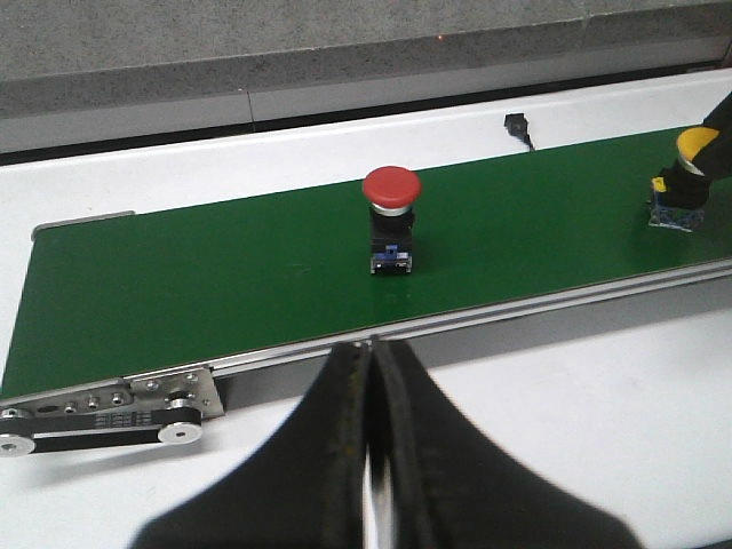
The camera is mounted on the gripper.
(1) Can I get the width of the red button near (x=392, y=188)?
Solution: approx. 1.4 inches
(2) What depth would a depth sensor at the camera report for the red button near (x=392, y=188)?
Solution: approx. 13.8 inches
